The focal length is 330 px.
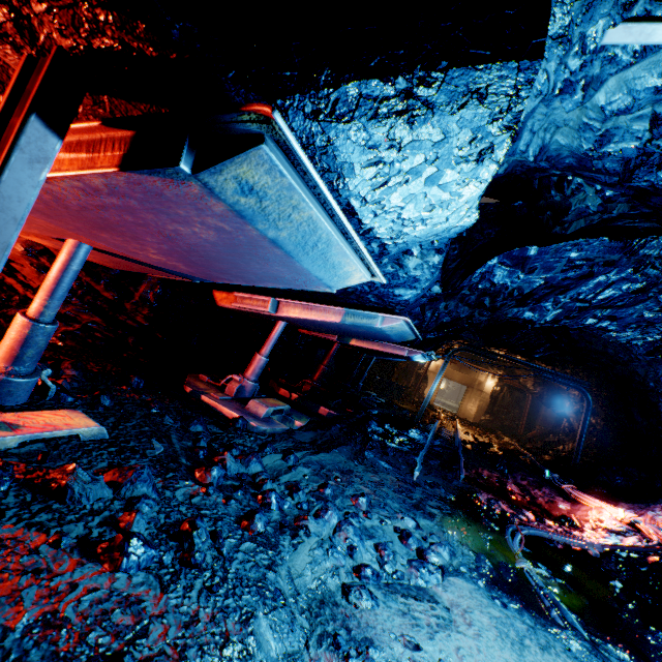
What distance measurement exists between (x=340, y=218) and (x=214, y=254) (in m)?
1.02

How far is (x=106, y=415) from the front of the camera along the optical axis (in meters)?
3.15

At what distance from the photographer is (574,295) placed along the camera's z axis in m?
5.01

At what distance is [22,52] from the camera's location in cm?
117

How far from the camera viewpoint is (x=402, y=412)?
13773mm

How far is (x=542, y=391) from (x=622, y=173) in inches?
673

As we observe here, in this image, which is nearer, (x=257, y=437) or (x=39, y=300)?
(x=39, y=300)

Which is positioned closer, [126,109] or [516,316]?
[126,109]

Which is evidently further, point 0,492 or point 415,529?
point 415,529

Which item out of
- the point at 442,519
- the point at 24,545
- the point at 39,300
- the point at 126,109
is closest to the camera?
the point at 126,109

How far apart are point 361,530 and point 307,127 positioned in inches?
138

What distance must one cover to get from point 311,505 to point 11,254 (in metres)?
4.76

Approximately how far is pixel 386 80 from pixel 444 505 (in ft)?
17.8

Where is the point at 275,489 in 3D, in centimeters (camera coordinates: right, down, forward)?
(-53, 151, 315)

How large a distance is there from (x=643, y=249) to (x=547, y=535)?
4.42 meters

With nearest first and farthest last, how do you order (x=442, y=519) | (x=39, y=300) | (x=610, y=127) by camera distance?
(x=39, y=300) → (x=610, y=127) → (x=442, y=519)

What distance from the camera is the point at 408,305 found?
421cm

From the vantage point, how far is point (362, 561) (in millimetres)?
2871

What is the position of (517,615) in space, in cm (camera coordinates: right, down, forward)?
(165, 251, 292)

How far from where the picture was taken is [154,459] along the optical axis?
2793 millimetres

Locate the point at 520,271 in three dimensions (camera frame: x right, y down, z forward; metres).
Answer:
(2.96, -0.93, 5.17)

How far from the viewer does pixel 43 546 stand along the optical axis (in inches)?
64.2

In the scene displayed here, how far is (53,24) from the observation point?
103 centimetres
